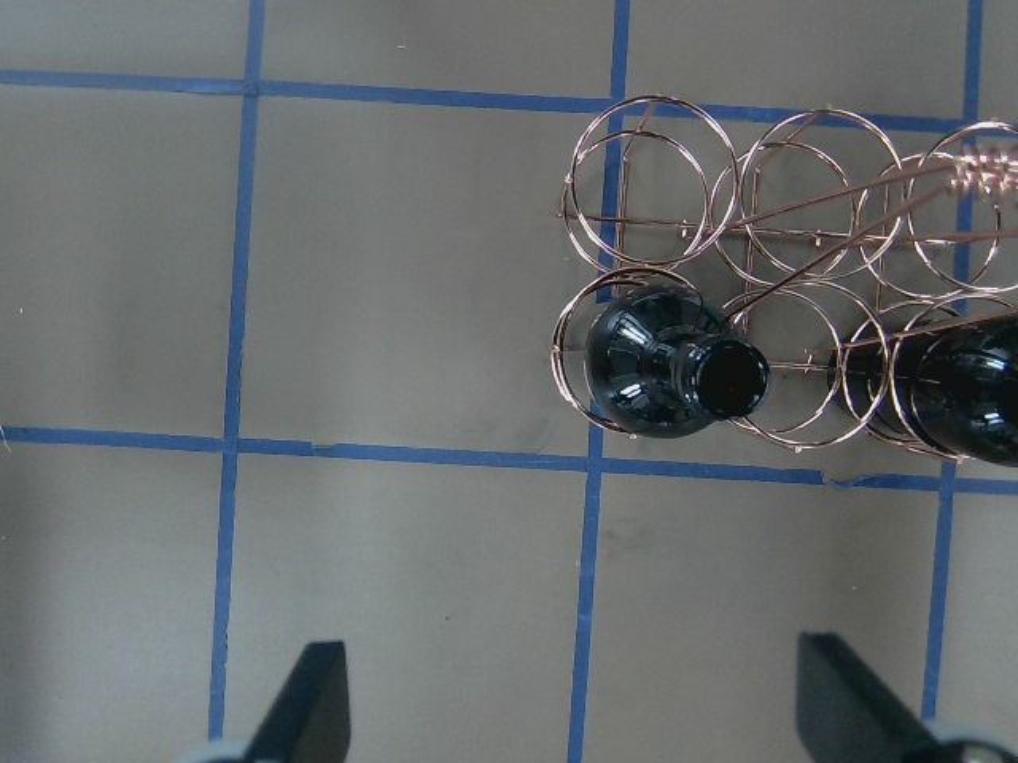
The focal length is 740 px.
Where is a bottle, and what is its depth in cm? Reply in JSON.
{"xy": [670, 372], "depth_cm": 28.0}
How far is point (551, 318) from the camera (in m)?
0.489
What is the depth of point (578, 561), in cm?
49.3
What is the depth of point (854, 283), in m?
0.485
